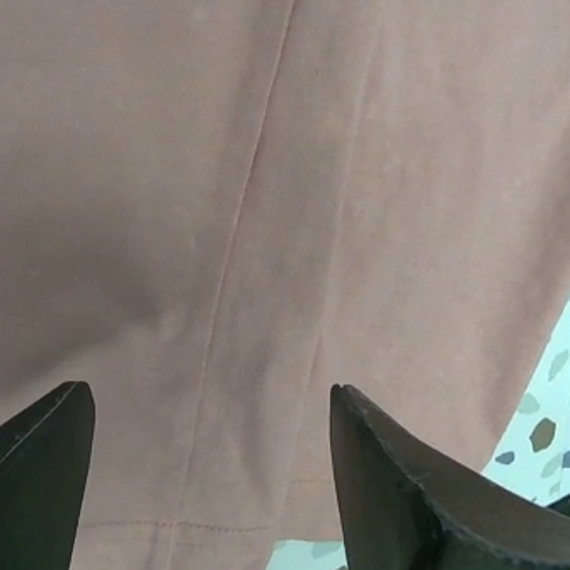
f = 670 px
What forward advance puts the fingertips level with the cloth at pixel (210, 147)?
6.1 cm from the fingertips.
